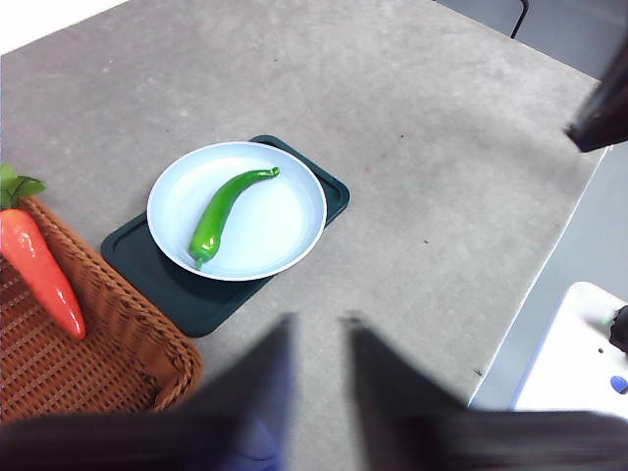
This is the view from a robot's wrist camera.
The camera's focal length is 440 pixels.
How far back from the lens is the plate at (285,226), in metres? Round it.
0.53

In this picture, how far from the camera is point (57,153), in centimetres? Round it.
56

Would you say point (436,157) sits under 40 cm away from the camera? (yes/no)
no

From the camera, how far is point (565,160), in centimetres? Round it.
66

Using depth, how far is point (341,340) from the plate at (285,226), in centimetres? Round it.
15

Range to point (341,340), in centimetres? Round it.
46

